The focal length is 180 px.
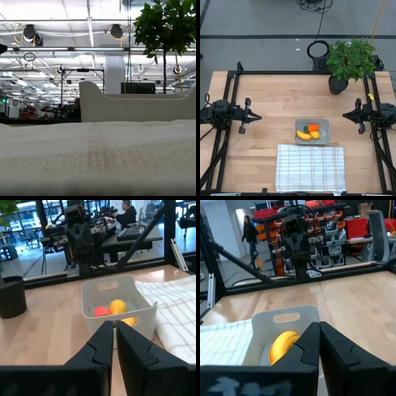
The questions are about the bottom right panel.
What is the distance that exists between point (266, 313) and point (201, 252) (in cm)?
50.1

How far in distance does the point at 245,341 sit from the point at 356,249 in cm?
376.8

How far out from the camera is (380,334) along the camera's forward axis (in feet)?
1.19

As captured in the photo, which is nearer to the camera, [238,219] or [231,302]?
[231,302]

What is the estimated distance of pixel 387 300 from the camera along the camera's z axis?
1.620 ft

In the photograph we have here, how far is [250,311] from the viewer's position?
1.895 ft

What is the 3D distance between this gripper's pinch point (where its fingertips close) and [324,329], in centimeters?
1.8

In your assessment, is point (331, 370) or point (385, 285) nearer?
point (331, 370)

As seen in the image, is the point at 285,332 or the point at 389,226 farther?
the point at 389,226

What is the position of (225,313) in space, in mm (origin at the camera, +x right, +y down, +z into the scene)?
(-241, 50, 594)

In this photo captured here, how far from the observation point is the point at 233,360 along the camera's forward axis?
34.2 cm

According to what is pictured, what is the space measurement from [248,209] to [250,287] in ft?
15.50

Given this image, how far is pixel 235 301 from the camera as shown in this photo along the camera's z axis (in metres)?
0.69

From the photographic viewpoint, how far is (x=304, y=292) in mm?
654

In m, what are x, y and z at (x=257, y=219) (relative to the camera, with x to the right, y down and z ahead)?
(-0.545, -1.058, 2.397)

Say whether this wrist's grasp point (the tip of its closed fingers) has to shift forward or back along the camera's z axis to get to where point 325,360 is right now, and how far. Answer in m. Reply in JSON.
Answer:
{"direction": "back", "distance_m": 0.024}

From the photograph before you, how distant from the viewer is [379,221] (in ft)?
5.43

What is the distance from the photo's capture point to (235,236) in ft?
15.82

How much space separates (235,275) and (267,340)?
3162mm

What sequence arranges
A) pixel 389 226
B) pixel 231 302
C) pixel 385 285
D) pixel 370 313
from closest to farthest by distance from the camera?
pixel 370 313, pixel 385 285, pixel 231 302, pixel 389 226

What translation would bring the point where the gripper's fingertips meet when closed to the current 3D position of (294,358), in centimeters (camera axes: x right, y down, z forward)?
(-1.4, 0.1, -4.7)

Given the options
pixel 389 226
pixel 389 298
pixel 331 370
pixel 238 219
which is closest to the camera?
pixel 331 370

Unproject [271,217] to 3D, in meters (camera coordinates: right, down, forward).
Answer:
(-0.349, -1.041, 2.309)

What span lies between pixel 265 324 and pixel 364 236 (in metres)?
2.21

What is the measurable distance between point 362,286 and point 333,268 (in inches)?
10.52

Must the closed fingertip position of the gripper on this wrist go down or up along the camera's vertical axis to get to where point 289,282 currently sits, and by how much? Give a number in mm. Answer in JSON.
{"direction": "up", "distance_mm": 84}

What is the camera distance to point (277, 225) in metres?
2.34
